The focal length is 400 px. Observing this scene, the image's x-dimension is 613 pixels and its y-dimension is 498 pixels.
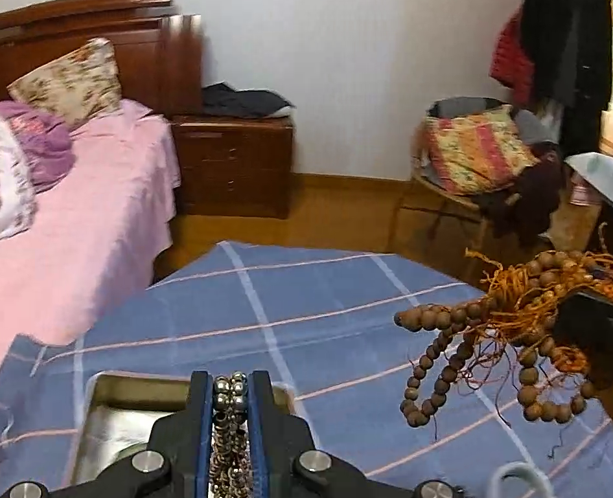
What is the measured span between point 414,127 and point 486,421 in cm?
210.3

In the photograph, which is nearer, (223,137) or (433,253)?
(223,137)

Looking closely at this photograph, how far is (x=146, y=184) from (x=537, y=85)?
1.800m

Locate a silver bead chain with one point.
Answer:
(232, 473)

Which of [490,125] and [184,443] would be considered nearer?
[184,443]

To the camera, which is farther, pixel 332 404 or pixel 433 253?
pixel 433 253

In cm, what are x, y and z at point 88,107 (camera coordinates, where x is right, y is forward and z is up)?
(-81.8, 132.1, 57.5)

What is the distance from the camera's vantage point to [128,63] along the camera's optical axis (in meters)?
1.489

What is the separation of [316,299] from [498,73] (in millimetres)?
1923

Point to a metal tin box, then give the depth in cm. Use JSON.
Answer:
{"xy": [99, 430], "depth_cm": 24.3}

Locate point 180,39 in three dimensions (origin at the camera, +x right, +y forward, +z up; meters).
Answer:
(-0.504, 1.520, 0.936)

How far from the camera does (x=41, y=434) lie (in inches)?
9.04

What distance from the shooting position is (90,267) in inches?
26.65

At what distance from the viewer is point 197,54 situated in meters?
1.555

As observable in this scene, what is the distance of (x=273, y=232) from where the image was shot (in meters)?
1.747

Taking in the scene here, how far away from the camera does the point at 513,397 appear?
35.1cm

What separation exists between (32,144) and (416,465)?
114.0 centimetres

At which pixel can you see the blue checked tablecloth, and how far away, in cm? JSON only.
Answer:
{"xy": [319, 314], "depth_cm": 41.7}

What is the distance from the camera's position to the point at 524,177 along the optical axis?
4.145 ft

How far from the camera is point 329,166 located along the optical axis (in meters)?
2.221
